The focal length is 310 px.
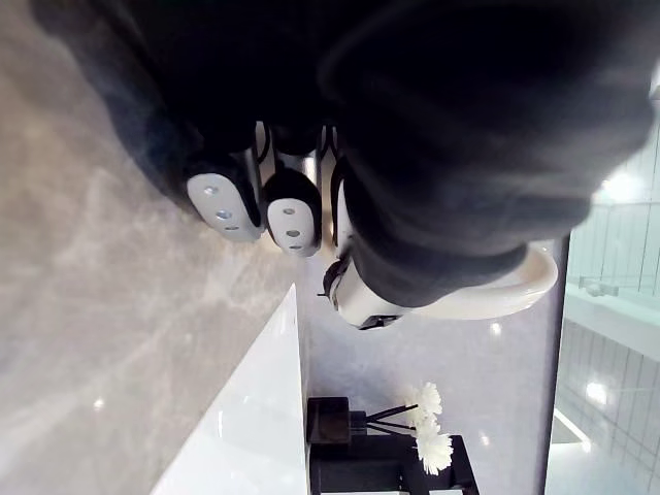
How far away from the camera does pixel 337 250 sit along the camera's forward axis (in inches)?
3.80

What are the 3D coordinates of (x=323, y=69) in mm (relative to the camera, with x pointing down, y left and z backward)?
(-36, 3, -60)

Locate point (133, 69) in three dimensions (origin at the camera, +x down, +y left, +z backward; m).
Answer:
(-0.046, 0.051, -0.077)

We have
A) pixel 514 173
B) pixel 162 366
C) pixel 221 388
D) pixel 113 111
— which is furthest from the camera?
pixel 221 388

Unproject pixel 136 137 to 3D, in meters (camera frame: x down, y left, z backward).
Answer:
(-0.031, 0.052, -0.081)

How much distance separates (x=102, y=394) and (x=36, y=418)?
0.017 metres

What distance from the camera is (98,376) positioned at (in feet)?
0.261

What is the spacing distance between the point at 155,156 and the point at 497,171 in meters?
0.087

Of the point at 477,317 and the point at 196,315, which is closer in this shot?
the point at 196,315

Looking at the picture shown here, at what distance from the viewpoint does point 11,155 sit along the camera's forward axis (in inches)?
2.15

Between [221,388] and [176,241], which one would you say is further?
[221,388]

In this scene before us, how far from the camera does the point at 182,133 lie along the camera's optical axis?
97 mm

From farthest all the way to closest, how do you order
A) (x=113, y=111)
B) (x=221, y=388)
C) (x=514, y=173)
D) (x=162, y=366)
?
1. (x=221, y=388)
2. (x=162, y=366)
3. (x=113, y=111)
4. (x=514, y=173)

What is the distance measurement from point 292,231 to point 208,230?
34 millimetres

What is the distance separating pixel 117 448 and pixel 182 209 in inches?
2.72

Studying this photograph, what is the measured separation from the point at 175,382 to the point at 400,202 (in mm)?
101

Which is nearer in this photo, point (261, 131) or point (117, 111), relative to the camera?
point (117, 111)

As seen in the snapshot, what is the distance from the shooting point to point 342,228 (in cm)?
8.7

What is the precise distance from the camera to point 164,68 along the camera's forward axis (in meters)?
0.067

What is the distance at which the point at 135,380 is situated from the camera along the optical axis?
91 millimetres

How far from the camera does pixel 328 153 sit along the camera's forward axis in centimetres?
10.0

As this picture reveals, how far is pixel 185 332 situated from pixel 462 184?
105 millimetres

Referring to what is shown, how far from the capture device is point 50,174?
0.062 meters
